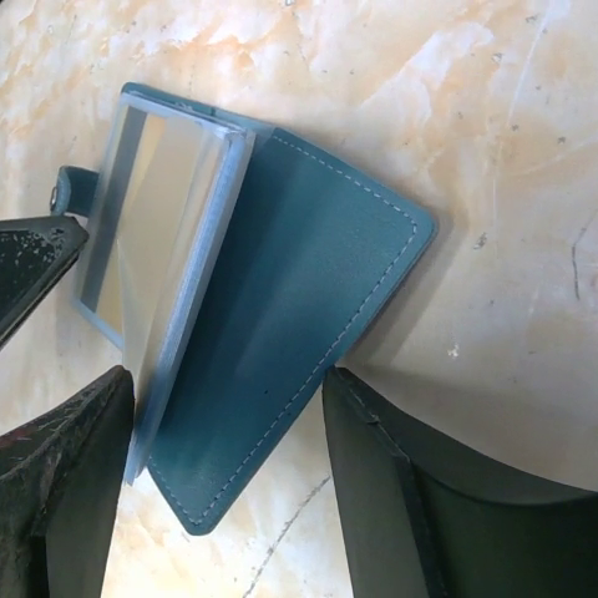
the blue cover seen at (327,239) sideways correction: Right: 2.6cm.
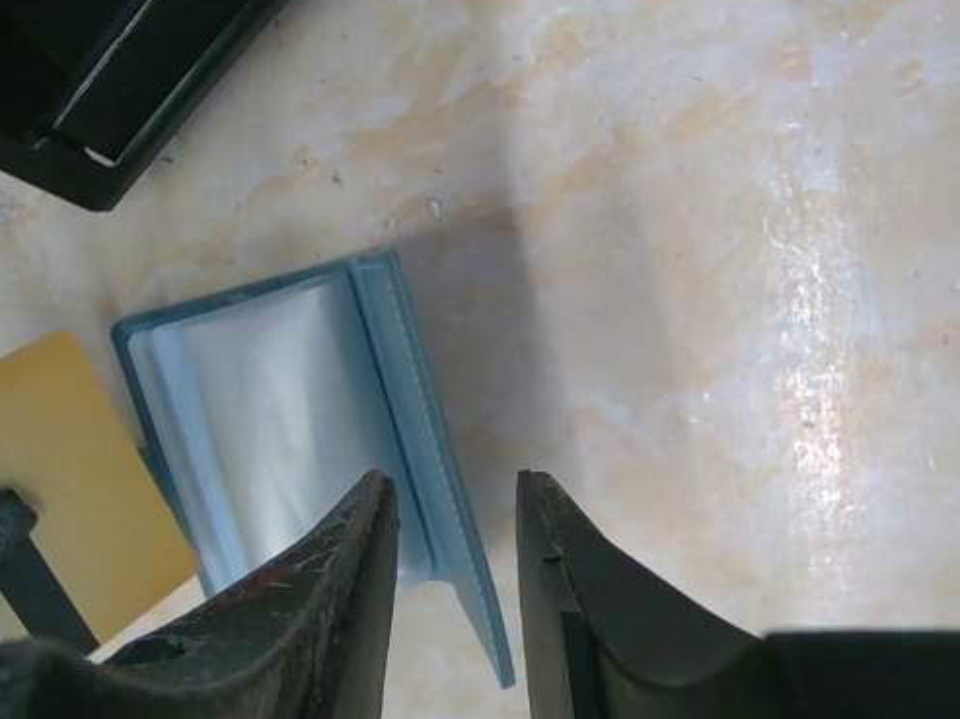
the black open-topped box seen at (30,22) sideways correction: Left: 13.0cm.
